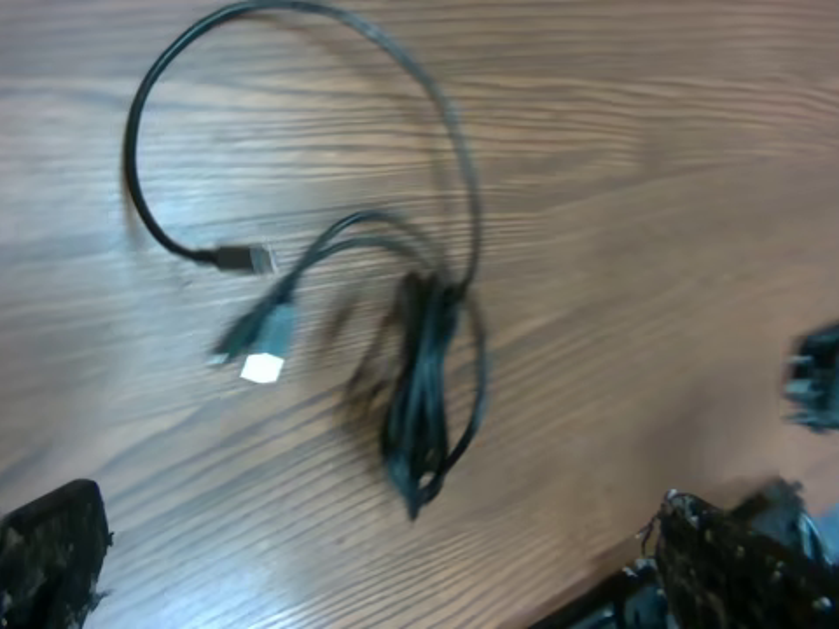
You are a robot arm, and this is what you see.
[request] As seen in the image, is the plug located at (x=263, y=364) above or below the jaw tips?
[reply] above
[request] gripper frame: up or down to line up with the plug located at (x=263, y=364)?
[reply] down
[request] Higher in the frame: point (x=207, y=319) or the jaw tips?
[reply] point (x=207, y=319)
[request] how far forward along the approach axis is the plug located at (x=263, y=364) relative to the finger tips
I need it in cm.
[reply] 17.9 centimeters
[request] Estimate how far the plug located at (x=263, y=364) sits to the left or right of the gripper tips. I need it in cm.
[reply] 6.5 centimeters to the left
